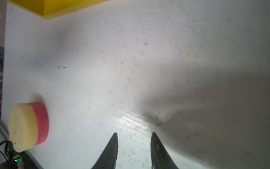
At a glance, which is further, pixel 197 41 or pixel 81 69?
pixel 81 69

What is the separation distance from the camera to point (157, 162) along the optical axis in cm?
6.9

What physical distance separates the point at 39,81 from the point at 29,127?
0.10 metres

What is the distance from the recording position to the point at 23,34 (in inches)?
11.21

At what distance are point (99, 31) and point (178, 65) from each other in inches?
5.17

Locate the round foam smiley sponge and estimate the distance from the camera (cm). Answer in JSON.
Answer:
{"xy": [27, 125], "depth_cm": 19.7}

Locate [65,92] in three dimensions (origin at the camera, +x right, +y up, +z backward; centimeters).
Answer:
(-14.2, -1.8, -19.5)

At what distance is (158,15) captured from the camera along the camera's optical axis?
0.379 feet

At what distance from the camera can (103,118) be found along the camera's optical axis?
15.4 cm

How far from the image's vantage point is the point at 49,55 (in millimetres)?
222

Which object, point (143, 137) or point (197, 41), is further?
point (143, 137)

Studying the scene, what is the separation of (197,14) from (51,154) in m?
0.36

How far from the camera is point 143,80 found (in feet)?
0.41

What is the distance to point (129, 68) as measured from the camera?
0.13 meters

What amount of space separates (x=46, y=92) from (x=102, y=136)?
0.613ft

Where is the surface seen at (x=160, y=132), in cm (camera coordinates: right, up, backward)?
(3.2, -5.6, -11.6)

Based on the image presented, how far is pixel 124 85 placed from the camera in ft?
0.45

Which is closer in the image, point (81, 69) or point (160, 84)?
point (160, 84)
